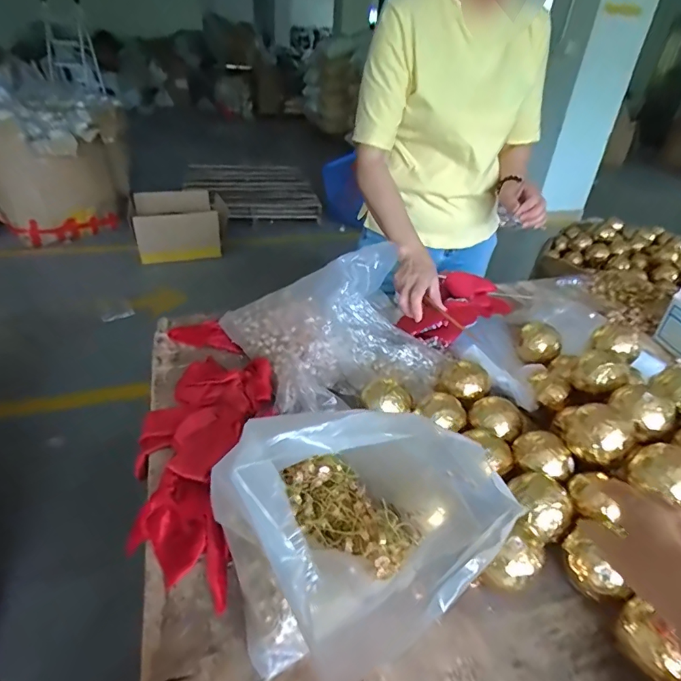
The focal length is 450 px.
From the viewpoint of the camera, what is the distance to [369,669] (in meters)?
0.409

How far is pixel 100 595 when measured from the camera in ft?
4.060

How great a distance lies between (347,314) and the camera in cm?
73.2

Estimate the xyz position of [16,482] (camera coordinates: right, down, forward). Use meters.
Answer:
(-0.987, 0.433, 1.368)

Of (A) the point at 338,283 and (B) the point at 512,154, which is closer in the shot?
(A) the point at 338,283

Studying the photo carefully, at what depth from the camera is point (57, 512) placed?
135.5 cm

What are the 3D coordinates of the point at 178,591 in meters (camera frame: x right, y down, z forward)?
(-0.165, 0.255, 0.455)

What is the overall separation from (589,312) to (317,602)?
3.036 feet

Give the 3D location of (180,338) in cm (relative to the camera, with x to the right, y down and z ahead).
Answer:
(-30.2, -0.3, 84.5)

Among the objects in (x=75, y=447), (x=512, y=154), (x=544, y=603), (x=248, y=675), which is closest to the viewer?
(x=248, y=675)

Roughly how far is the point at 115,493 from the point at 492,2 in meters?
1.626

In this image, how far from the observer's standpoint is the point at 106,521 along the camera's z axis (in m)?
1.394

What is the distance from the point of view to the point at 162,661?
404 millimetres

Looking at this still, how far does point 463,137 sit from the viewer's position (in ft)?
2.981

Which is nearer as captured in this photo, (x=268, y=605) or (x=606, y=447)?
(x=268, y=605)

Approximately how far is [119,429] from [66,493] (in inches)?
11.23

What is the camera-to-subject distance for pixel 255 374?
2.286 feet

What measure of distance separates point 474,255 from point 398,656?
3.066ft

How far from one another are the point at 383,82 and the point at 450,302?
0.446 metres

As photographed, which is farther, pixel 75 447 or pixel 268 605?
pixel 75 447

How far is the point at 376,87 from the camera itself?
86.8 centimetres

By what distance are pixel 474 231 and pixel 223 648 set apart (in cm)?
92.9

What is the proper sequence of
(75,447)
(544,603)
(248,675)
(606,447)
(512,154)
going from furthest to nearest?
(75,447), (512,154), (606,447), (544,603), (248,675)
